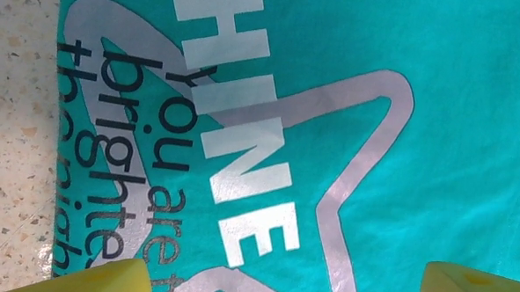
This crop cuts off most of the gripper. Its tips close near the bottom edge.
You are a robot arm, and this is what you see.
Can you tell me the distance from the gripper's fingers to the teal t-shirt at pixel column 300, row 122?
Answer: around 71 millimetres
